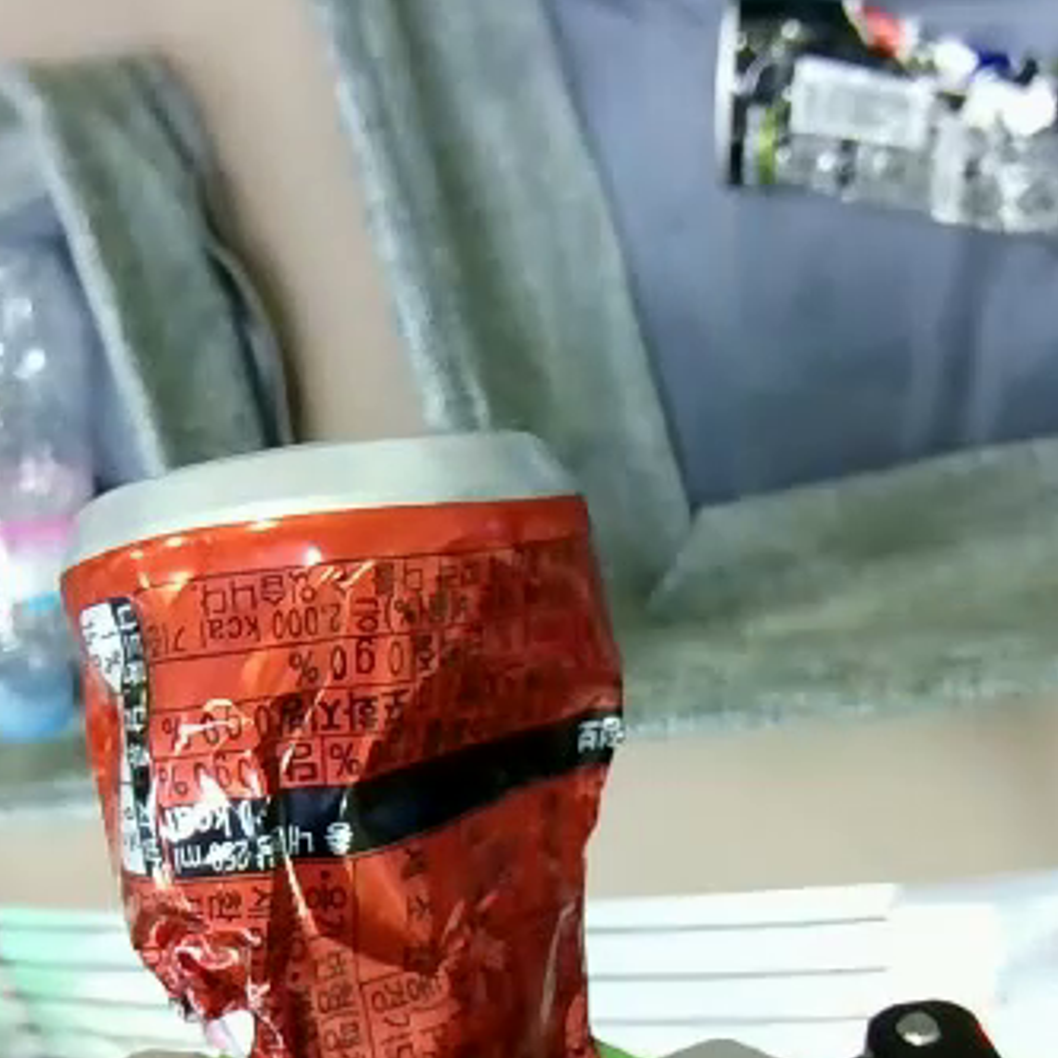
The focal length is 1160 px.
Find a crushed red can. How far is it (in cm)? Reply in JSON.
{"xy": [354, 687], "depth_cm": 9.7}
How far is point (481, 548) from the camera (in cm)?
10.0
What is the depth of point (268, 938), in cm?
9.9
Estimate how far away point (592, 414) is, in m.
0.31
